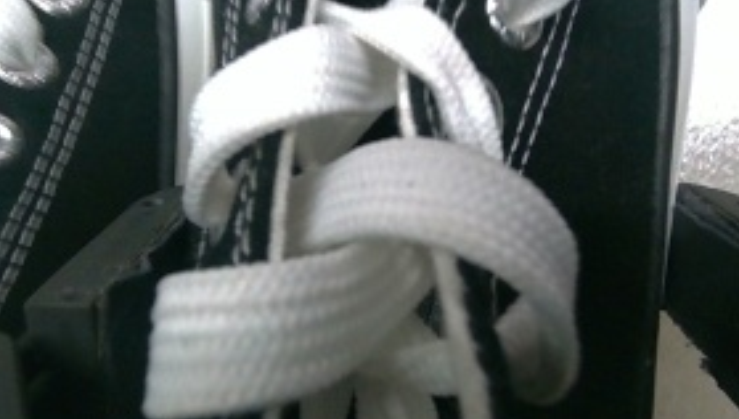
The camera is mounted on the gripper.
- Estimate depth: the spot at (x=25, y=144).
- 101 mm
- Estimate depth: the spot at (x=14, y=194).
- 99 mm
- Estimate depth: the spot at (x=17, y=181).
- 100 mm
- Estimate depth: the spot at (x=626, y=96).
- 73 mm
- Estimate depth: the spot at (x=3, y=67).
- 100 mm
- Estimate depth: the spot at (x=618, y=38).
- 72 mm
